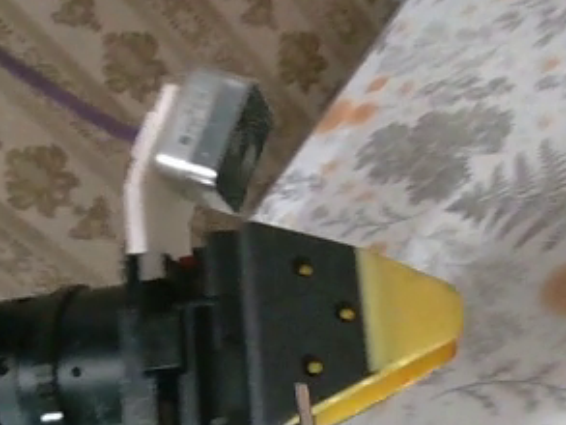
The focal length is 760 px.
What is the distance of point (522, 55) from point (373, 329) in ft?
1.608

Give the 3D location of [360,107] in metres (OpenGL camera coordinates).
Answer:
(0.076, 0.101, -0.742)

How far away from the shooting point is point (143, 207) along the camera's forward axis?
252 millimetres

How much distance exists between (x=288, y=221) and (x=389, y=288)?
48.6 cm

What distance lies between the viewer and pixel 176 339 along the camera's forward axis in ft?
0.707

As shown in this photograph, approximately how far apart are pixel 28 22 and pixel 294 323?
22.11 inches

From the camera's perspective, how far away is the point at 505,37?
0.664 m

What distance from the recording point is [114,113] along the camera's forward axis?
2.419 feet

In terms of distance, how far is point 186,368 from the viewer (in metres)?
0.214

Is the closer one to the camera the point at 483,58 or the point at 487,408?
the point at 487,408

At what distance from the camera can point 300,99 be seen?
0.858 m

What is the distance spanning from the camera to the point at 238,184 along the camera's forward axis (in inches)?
10.94

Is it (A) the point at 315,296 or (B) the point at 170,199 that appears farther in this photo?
(B) the point at 170,199

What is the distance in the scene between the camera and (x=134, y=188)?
0.253 metres

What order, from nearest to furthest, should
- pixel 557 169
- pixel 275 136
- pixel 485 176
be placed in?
pixel 557 169 < pixel 485 176 < pixel 275 136

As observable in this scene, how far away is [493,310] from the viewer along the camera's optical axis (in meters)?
0.478

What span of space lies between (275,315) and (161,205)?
0.233 ft

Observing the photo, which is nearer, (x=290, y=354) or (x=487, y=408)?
(x=290, y=354)

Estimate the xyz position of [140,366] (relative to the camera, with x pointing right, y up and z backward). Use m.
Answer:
(-0.040, -0.044, -0.214)

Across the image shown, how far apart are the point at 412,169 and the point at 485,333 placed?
194 mm

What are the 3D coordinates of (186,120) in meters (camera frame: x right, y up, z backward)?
(-0.032, 0.030, -0.258)

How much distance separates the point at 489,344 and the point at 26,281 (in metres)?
0.438

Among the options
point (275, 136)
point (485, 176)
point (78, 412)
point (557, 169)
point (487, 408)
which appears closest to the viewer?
point (78, 412)
